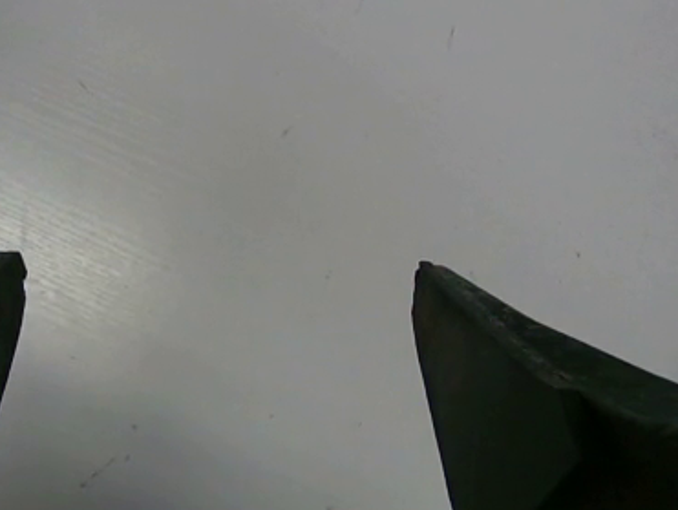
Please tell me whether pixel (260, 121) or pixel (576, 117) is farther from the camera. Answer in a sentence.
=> Pixel (576, 117) is further away.
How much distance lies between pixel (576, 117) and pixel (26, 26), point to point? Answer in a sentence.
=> It's about 0.350 metres.
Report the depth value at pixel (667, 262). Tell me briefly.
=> About 0.504 metres from the camera.
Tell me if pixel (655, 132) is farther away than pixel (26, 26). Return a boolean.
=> True
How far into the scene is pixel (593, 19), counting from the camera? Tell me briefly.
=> Roughly 0.506 metres.
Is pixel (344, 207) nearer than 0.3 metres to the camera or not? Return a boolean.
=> False
